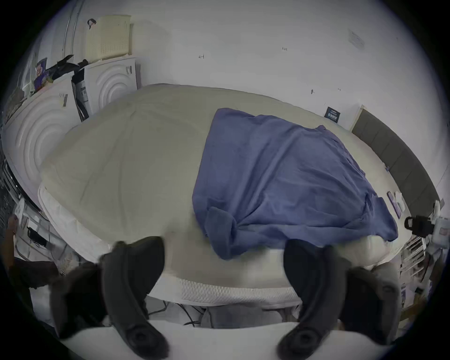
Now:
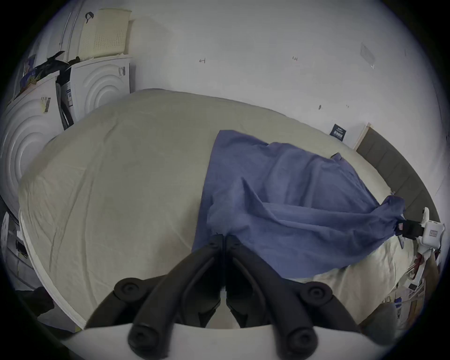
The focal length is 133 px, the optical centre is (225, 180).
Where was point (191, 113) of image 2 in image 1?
[195, 100]
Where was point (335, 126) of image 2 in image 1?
[329, 108]
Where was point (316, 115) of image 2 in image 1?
[310, 100]
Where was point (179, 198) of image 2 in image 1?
[190, 145]
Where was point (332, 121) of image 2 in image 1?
[325, 105]
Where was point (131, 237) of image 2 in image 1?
[157, 166]
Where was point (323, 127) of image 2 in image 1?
[317, 110]
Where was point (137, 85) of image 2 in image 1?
[143, 81]
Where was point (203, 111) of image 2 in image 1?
[204, 98]
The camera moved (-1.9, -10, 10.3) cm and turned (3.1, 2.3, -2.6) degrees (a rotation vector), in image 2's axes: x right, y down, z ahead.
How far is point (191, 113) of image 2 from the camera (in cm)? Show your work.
In image 1: (195, 100)
Lens distortion: too large to triangulate
Depth by eye ~ 46.7 cm
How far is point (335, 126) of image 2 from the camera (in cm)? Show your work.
In image 1: (329, 108)
Lens distortion: too large to triangulate
Depth by eye ~ 86.3 cm
